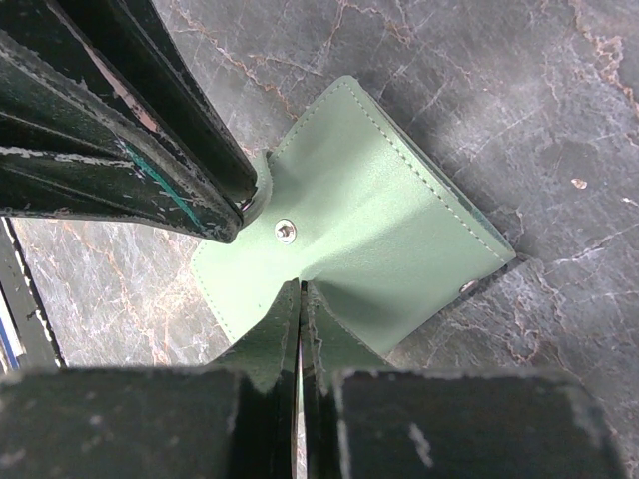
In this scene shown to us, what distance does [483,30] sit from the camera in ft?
0.41

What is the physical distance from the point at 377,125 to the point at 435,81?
0.93 inches

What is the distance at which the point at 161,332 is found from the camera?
0.22m

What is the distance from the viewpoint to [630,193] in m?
0.11

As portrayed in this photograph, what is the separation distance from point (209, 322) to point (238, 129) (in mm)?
90

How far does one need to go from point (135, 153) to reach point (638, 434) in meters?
0.15

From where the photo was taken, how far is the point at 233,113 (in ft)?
0.59

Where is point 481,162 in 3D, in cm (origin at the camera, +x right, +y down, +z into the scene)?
(4.9, -2.3, 13.1)

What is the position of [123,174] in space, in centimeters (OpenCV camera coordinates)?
(-5.0, -1.7, 10.9)

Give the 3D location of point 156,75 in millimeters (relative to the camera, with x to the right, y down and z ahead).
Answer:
(-39, -40, 103)

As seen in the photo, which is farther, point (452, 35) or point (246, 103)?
point (246, 103)

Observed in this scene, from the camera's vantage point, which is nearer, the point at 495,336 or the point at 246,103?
the point at 495,336

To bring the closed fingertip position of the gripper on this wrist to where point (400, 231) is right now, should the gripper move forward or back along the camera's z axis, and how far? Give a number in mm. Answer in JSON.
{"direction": "back", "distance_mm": 21}

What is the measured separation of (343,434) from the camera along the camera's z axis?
31mm

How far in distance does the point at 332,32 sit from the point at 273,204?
64 mm

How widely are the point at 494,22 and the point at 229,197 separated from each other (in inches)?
3.58

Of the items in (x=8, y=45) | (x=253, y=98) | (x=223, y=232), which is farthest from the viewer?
(x=253, y=98)

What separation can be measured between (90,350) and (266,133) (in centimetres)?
18.5

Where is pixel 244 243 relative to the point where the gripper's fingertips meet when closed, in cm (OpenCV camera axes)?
(-2.2, -1.6, 1.3)

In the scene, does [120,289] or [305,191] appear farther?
[120,289]

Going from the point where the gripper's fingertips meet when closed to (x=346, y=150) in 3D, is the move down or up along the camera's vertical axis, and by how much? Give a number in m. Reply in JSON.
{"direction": "up", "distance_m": 0.045}

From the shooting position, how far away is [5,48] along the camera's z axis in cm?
7.2

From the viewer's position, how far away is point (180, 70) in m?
0.11

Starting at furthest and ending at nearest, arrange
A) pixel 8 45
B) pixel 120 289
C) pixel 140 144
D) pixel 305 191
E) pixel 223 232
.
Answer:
1. pixel 120 289
2. pixel 305 191
3. pixel 223 232
4. pixel 140 144
5. pixel 8 45

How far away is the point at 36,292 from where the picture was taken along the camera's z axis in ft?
0.95

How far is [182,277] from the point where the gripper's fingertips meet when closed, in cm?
8.3

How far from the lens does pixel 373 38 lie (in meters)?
0.14
